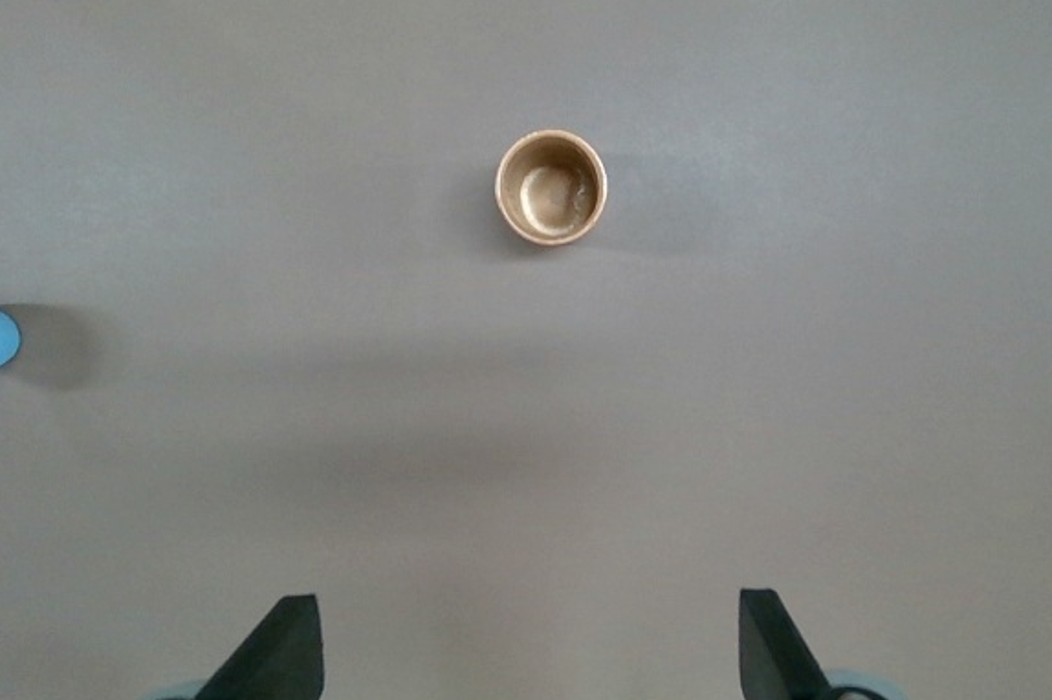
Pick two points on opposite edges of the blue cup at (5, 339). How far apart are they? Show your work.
True size ≈ 4.7 cm
Endpoints: (5, 312), (5, 363)
Apparent size = 363 - 312 = 51 px
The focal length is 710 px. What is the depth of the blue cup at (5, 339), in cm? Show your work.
Distance = focal length * true size / apparent size = 710 * 4.7 / 51 = 65.4 cm
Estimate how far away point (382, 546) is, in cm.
68.3
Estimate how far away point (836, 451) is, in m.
0.67
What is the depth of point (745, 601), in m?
0.15
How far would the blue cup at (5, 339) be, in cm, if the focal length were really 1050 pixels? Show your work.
Distance = focal length * true size / apparent size = 1050 * 4.7 / 51 = 96.8 cm
